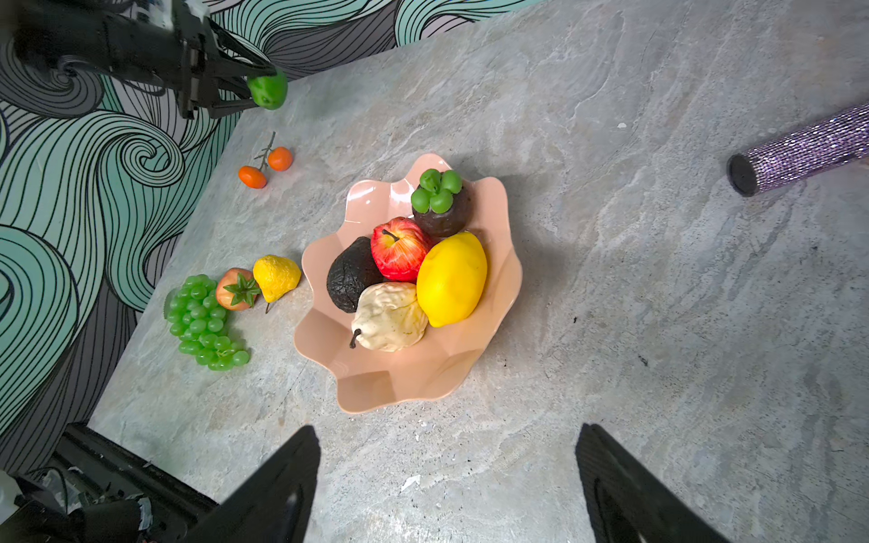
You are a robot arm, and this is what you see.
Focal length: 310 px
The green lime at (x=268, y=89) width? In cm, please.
Best guess: 4.7 cm.
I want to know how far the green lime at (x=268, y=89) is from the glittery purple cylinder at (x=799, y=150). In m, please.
roughly 0.553 m
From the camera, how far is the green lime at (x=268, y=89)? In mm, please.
407 mm.
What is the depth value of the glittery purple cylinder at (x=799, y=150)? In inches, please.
Maybe 9.1 in.
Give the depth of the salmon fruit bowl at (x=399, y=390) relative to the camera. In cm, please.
27.3 cm.
